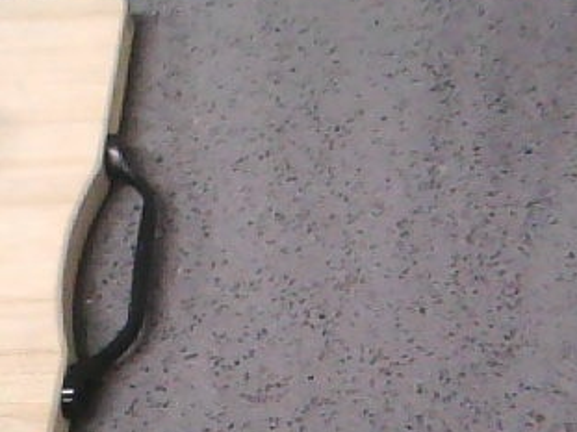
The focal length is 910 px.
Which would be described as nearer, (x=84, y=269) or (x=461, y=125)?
(x=84, y=269)

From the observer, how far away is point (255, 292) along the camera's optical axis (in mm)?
326

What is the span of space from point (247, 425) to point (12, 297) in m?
0.090

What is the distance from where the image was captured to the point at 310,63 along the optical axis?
0.389m

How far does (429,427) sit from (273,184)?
0.112 meters

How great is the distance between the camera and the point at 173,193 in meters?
0.354

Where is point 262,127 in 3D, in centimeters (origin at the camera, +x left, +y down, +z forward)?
(1.1, -3.6, 37.0)

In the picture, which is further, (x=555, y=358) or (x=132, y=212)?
(x=132, y=212)

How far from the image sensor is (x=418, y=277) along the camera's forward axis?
1.065 feet

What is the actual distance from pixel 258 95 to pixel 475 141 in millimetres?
93

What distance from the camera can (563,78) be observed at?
1.227 ft

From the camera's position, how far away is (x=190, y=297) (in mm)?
327

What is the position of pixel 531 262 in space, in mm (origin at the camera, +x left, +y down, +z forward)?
(-88, 17, 325)

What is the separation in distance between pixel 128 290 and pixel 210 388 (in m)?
0.049

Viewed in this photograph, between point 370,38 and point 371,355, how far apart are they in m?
0.152

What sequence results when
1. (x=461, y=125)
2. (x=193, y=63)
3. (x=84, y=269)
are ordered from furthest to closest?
(x=193, y=63), (x=461, y=125), (x=84, y=269)

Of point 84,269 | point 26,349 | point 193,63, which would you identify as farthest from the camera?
point 193,63

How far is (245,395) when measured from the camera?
0.305 m

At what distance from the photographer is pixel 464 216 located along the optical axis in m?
0.338

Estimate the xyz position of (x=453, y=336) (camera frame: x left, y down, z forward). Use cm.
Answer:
(-5.6, 4.1, 31.1)

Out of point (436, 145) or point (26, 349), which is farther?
point (436, 145)

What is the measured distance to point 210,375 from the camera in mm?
310

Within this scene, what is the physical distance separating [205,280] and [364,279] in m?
0.058
